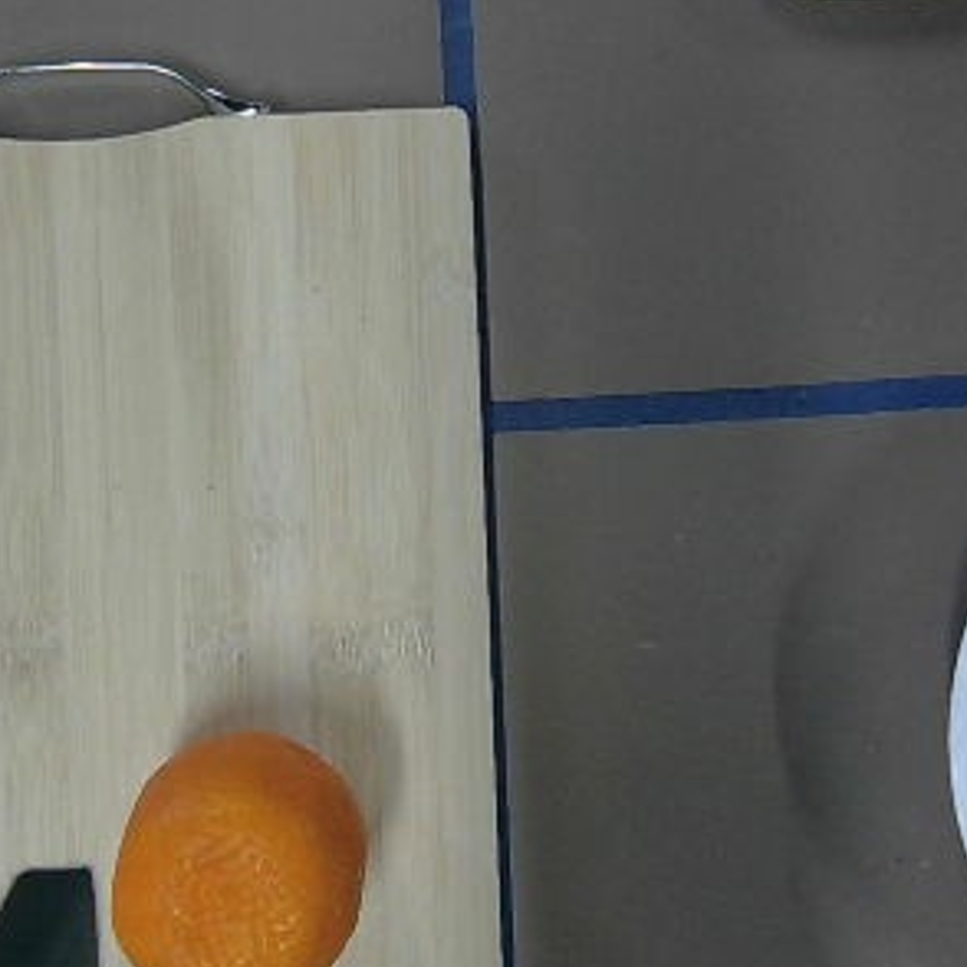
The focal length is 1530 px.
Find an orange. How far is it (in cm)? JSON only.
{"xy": [241, 856], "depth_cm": 40.5}
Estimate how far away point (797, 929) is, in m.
0.481
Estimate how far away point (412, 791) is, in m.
0.471
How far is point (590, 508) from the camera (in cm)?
47.4
